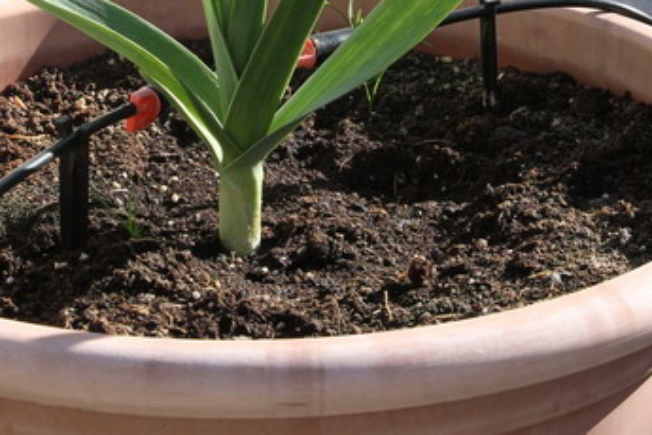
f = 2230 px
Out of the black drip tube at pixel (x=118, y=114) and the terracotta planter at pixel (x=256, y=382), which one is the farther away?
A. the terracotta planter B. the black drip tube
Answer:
B
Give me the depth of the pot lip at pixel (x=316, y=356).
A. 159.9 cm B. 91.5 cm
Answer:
B
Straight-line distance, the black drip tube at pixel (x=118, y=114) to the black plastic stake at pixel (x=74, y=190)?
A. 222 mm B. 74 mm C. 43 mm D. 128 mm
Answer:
C
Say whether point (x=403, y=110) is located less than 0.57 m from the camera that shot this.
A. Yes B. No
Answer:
B
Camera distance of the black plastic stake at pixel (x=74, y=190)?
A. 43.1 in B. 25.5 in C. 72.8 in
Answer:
A
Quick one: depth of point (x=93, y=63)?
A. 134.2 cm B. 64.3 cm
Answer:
A
